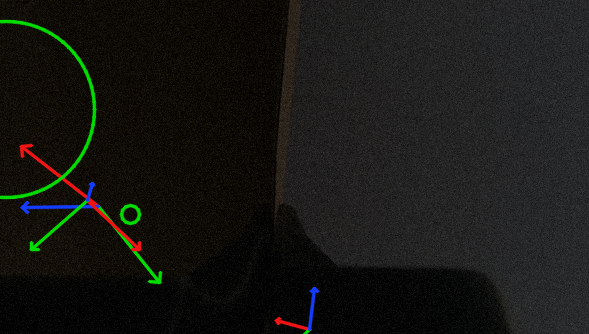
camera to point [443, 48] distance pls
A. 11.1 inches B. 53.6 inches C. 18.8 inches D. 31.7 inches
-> C
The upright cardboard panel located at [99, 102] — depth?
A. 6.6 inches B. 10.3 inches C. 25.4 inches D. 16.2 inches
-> A
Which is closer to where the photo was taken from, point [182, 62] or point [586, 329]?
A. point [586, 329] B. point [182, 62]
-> B
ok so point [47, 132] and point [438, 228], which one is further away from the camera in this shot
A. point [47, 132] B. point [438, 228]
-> B
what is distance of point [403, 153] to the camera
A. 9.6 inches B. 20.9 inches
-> B
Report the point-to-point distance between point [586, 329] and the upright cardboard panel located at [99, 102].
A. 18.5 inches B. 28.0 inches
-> B
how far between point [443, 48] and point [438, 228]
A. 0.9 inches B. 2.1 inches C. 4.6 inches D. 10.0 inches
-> D
